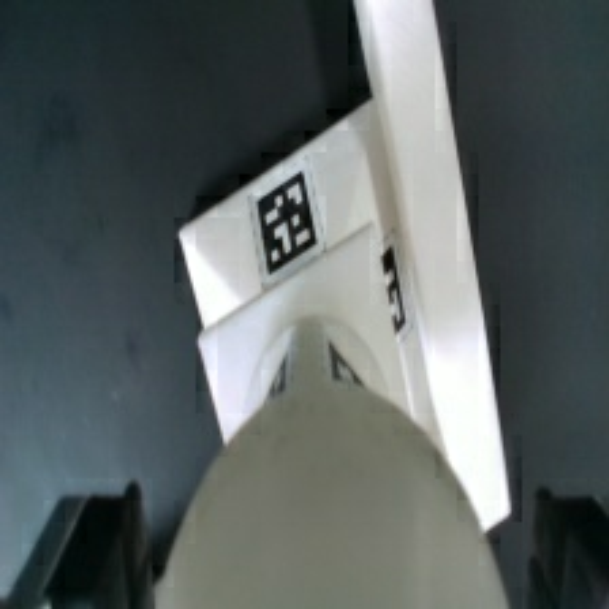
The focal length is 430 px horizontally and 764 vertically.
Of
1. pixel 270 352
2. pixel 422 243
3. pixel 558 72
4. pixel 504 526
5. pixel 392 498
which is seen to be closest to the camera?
pixel 392 498

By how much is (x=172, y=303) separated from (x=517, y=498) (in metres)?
0.171

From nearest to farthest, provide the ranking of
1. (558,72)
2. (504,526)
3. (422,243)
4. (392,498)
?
(392,498) < (422,243) < (558,72) < (504,526)

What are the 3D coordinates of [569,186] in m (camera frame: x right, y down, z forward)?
(0.114, -0.028, 0.188)

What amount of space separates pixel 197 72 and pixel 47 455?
0.398ft

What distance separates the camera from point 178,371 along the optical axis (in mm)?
195

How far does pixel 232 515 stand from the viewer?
0.208 feet

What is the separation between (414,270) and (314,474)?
0.112 metres

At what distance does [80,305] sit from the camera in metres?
0.190

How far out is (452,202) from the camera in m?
0.157

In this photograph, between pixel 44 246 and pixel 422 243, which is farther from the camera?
pixel 44 246

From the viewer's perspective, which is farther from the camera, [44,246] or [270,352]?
[44,246]

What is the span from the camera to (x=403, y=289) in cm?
18.1

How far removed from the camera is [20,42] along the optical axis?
6.85 inches

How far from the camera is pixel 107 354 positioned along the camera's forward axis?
0.634ft

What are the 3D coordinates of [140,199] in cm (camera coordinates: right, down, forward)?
(-7.2, -2.4, 18.4)

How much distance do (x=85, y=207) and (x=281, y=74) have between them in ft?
0.293

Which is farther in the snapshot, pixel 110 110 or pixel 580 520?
pixel 110 110

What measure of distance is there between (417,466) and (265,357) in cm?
7.1

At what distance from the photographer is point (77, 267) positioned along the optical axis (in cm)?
18.7

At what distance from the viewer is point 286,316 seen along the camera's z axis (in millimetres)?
129

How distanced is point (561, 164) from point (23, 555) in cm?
26.7

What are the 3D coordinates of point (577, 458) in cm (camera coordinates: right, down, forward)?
(12.9, 4.3, 20.6)
